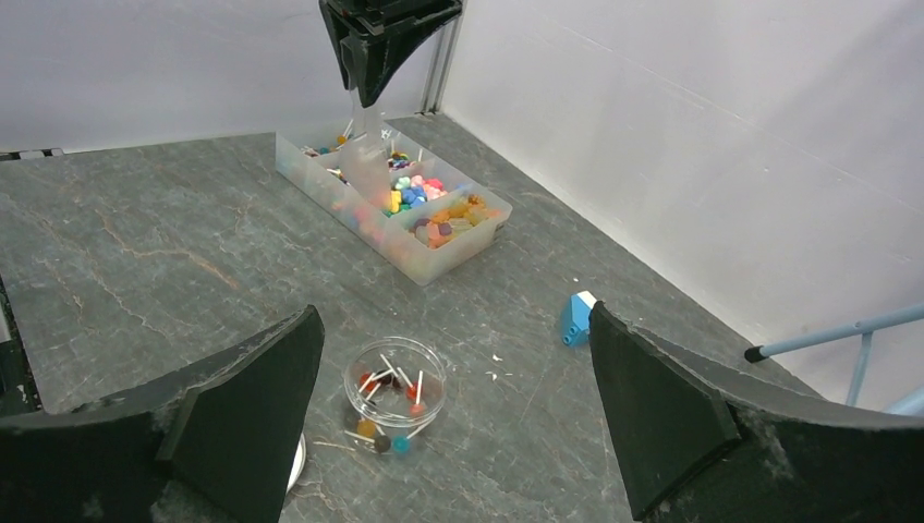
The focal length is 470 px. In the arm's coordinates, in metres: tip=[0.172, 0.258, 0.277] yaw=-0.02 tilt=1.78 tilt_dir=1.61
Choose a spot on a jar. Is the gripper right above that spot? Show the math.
Jar: at (396, 369)
Going straight down, the gripper lands: below the image
Gap right in the image: about 0.007 m
Gap up in the image: about 0.184 m
Image right, in the arm's axes = (cos(yaw), sin(yaw)) = (cos(-0.02), sin(-0.02)) = (1.000, -0.020)
Image up, in the arm's axes = (-sin(yaw), cos(yaw)) = (0.020, 1.000)
Move = gap right * image right + gap up * image up = 0.007 * (1.000, -0.020) + 0.184 * (0.020, 1.000) = (0.011, 0.184) m
Goal = tip + move = (0.172, 0.258) + (0.011, 0.184) = (0.183, 0.442) m
Length of the move = sqrt(0.011^2 + 0.184^2) = 0.184 m
Lined up (within 0.02 m)? 0.184 >= 0.02, so no
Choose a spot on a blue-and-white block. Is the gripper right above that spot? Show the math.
Blue-and-white block: at (575, 315)
Going straight down, the gripper lands: below the image
Gap right in the image: about 0.199 m
Gap up in the image: about 0.280 m
Image right, in the arm's axes = (cos(yaw), sin(yaw)) = (cos(-0.02), sin(-0.02)) = (1.000, -0.020)
Image up, in the arm's axes = (-sin(yaw), cos(yaw)) = (0.020, 1.000)
Move = gap right * image right + gap up * image up = 0.199 * (1.000, -0.020) + 0.280 * (0.020, 1.000) = (0.205, 0.276) m
Goal = tip + move = (0.172, 0.258) + (0.205, 0.276) = (0.377, 0.534) m
Length of the move = sqrt(0.205^2 + 0.276^2) = 0.344 m
Lined up (within 0.02 m)? 0.344 >= 0.02, so no
